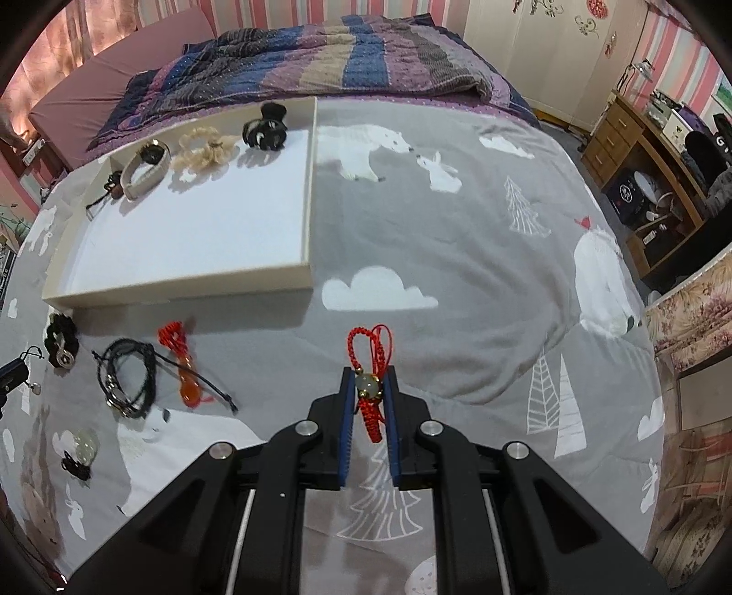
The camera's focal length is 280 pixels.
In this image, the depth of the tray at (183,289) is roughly 176mm.
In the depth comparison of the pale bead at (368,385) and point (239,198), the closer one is the pale bead at (368,385).
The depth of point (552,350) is 189mm.
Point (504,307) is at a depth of 200mm.
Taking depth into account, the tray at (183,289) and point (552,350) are 289mm apart.
